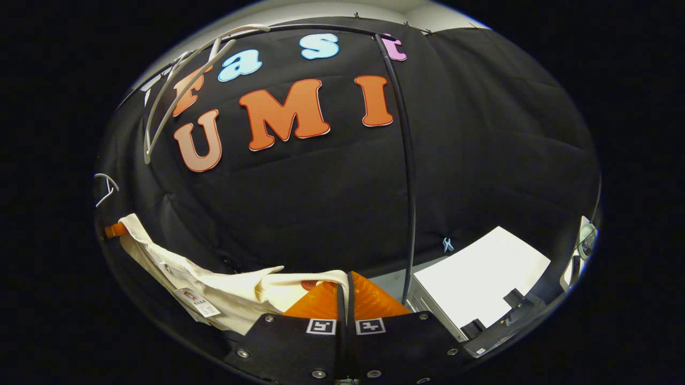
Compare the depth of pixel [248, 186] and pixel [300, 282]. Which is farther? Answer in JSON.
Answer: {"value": "pixel [248, 186]"}
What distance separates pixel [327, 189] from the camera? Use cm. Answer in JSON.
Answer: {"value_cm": 86.0}
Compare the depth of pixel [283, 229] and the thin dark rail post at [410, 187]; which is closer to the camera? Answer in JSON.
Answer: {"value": "thin dark rail post at [410, 187]"}
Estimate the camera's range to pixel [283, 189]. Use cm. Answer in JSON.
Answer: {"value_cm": 81.7}
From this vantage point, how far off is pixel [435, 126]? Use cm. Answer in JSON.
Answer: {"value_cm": 77.9}
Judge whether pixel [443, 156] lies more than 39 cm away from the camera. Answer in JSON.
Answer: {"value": true}
